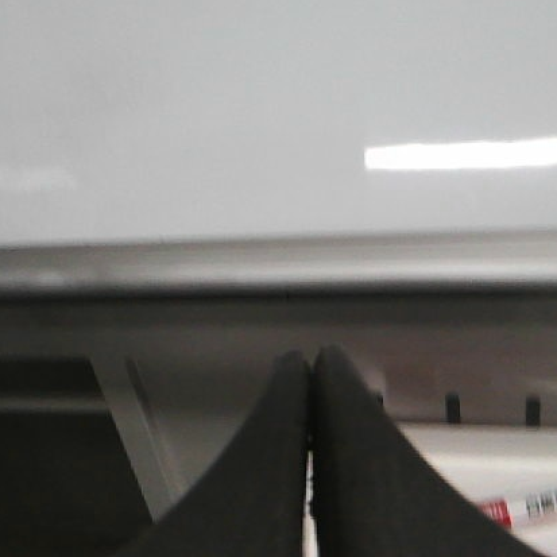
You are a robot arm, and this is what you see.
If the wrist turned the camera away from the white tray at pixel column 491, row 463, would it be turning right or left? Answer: left
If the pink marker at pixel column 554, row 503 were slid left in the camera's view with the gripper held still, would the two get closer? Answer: yes
